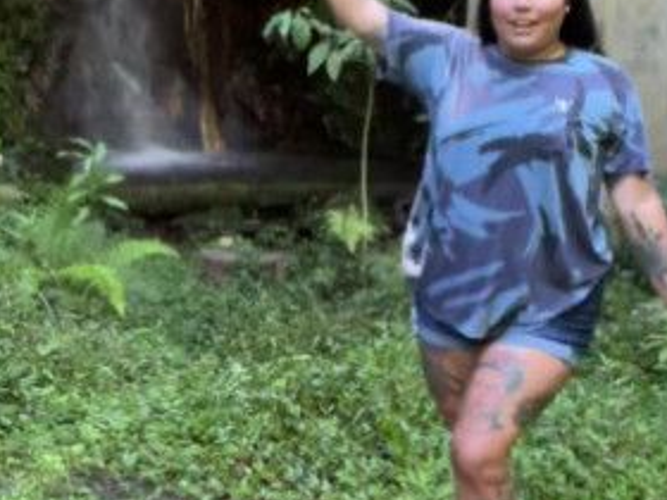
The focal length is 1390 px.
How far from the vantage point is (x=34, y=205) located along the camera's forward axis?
7.31m

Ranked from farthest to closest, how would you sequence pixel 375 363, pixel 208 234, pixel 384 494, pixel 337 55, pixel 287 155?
pixel 287 155
pixel 208 234
pixel 337 55
pixel 375 363
pixel 384 494

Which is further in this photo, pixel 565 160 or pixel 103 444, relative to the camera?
pixel 103 444

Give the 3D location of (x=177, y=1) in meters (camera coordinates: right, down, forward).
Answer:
(-1.27, -2.02, 11.23)

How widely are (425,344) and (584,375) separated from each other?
2.34 meters

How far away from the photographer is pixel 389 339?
19.1 feet

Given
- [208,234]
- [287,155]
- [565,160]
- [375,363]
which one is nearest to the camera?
[565,160]

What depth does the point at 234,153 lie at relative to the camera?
11142mm

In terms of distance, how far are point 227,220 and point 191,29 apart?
2.87m

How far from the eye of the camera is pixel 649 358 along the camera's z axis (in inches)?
227

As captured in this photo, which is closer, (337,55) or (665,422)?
(665,422)

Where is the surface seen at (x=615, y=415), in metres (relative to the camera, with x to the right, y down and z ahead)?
(0.98, 0.57, 4.89)

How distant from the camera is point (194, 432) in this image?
4775 mm

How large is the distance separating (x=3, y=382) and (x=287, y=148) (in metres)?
6.58

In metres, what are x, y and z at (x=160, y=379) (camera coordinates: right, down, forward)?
(-0.66, 0.49, 5.30)

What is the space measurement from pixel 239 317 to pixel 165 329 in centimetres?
46

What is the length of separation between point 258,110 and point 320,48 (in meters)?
4.58

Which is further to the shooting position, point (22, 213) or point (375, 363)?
point (22, 213)

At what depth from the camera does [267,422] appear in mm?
4870

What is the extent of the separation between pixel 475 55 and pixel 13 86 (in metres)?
6.94

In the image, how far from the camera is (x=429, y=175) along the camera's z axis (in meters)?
3.21

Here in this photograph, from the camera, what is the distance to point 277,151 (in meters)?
11.3

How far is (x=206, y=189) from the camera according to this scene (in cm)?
917
